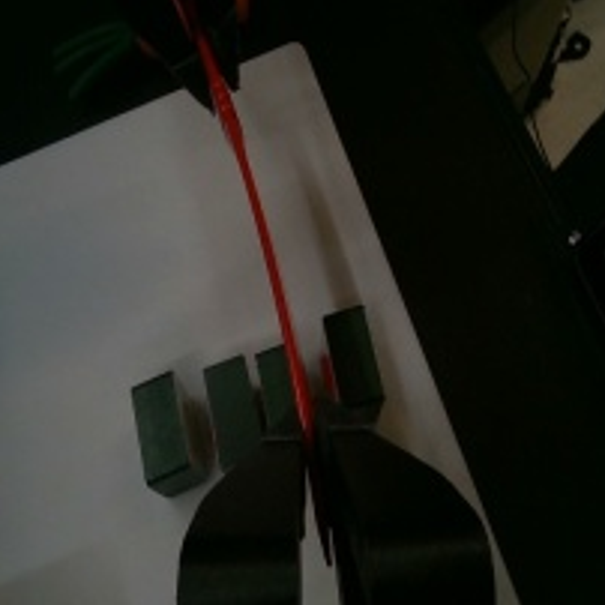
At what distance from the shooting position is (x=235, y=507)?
7.9 centimetres

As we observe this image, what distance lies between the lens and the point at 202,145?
28.1 cm

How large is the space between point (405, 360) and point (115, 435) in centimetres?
14.4

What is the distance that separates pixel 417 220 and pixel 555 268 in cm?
7.1

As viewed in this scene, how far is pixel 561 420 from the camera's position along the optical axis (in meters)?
0.211

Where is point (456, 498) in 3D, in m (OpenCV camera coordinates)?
(0.027, 0.026, 0.080)

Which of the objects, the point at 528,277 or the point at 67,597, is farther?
the point at 528,277

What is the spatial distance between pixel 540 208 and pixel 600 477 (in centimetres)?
10.8

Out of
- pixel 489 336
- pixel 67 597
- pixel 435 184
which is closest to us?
pixel 67 597

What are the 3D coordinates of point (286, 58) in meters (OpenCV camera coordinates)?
(-0.011, -0.118, 0.304)

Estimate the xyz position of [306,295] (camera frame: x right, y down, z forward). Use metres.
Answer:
(0.002, -0.003, 0.240)

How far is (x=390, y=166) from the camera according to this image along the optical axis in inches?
10.57

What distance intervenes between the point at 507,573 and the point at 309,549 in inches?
3.25

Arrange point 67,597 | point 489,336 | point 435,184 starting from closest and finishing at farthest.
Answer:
1. point 67,597
2. point 489,336
3. point 435,184

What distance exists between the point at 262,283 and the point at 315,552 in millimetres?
104

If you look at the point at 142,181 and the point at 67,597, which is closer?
the point at 67,597

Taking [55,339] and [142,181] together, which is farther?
[142,181]

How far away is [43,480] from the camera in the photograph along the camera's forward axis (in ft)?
0.700

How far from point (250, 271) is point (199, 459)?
0.270 ft

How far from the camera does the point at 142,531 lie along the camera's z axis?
0.202 m

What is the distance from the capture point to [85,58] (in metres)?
0.318

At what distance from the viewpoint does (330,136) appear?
0.277 metres

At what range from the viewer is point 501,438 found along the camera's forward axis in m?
0.209
